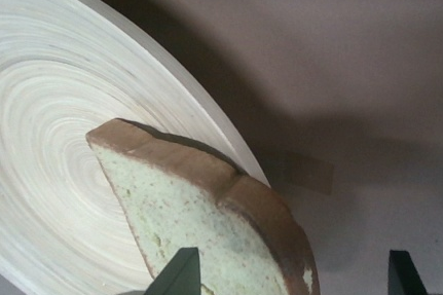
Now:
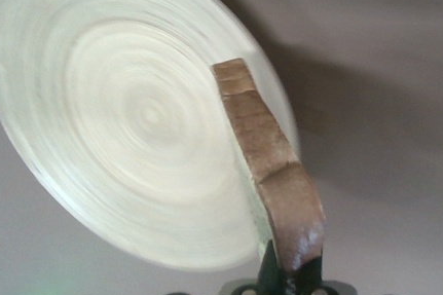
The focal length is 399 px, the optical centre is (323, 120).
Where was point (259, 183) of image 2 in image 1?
moved
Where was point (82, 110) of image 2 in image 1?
[23, 176]
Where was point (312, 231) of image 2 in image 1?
moved
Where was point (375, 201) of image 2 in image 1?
hidden
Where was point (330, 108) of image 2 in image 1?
[336, 159]
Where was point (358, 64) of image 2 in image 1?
[370, 92]
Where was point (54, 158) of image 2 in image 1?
[3, 236]
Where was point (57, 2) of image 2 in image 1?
out of view
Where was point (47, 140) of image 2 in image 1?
out of view
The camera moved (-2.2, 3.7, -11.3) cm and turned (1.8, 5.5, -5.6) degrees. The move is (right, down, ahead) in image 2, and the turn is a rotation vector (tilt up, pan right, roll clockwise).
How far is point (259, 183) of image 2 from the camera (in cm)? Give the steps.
In image 1: it moved, so can't triangulate
Depth ≈ 14.0 cm
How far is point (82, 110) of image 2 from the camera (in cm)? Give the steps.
In image 1: (23, 176)
Lens distortion: small
With the camera's turn undone = (23, 176) rotated by (-1.8, -5.5, 5.6) degrees = (-48, 160)
Disparity in x = -48 − 82 = -130 px
Pixels from centre = -48 − 323 = -371 px
Depth = (focal length × move right − pixels from centre × move ahead) / disparity = (399 × (-2.2) − (-371) × (-11.3)) / (-130) = (-877.8 − 4192.3) / (-130) = -5070.1 / (-130) = 39.0 cm
